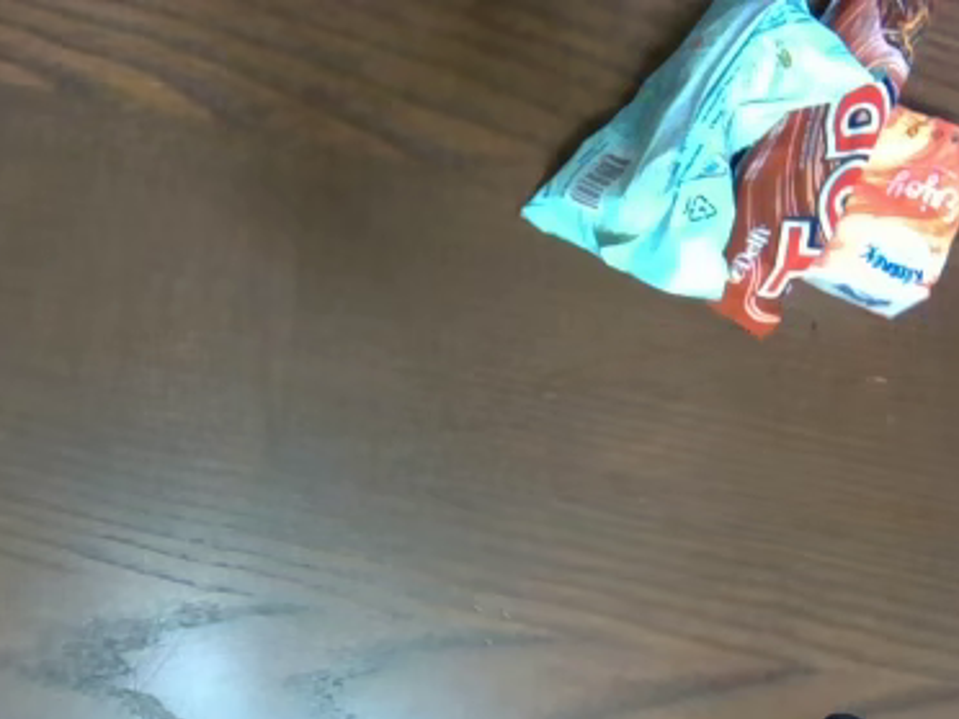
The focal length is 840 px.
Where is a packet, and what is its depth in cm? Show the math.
Position in the image: (882, 261)
Opposite edges: (859, 302), (948, 124)
Span in pixels = √((948 − 859)² + (302 − 124)²) = 199 px
Actual span ≈ 7.1 cm
Depth = focal length × actual span / span in pixels = 840 × 7.1 / 199 = 30.0 cm
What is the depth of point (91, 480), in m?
0.323
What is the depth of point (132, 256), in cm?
31.7
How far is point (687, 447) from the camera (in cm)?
34.7
